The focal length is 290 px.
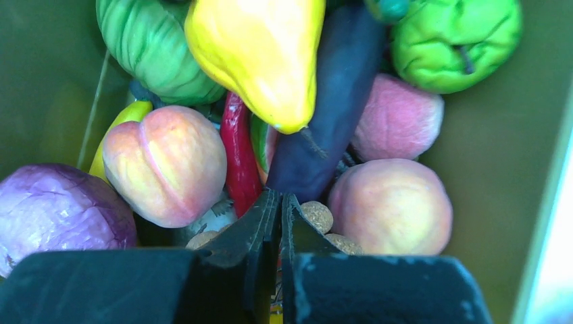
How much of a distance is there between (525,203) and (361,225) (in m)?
0.081

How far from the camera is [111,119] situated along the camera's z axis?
23.3 cm

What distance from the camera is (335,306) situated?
30mm

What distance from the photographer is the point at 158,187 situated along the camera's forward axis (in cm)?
16.2

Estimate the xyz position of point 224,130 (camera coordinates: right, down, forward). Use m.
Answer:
(-0.047, -0.025, 0.210)

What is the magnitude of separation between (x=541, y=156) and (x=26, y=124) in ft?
0.899

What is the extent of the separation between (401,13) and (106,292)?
120 mm

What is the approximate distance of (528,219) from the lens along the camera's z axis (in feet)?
0.458

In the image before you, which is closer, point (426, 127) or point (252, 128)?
point (426, 127)

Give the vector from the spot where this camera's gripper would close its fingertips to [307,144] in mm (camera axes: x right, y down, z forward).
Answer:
(15, -29, 26)

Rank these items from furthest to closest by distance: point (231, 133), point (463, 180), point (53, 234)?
1. point (231, 133)
2. point (463, 180)
3. point (53, 234)

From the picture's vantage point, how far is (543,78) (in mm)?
147

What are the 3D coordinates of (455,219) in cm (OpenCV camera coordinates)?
(10.3, 3.4, 18.2)

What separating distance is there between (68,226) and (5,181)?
3.9cm

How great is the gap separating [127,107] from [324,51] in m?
0.155

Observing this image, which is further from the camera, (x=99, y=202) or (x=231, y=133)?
(x=231, y=133)

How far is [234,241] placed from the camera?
84 mm

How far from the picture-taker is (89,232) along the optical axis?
0.136m

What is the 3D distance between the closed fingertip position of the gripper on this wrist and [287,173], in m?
0.037

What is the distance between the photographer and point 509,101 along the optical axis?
0.163 meters

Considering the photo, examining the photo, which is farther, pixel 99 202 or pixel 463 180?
pixel 463 180

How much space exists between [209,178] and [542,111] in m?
0.180

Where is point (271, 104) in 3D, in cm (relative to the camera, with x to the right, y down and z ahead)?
(-1.0, -3.0, 14.6)

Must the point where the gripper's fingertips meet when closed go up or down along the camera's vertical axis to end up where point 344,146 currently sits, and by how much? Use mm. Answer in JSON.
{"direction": "up", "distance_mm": 29}

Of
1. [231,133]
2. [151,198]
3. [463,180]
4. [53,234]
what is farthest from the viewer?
[231,133]

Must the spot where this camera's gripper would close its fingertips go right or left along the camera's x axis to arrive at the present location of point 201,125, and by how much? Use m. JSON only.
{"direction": "left", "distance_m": 0.050}

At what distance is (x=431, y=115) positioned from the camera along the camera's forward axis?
0.636 ft
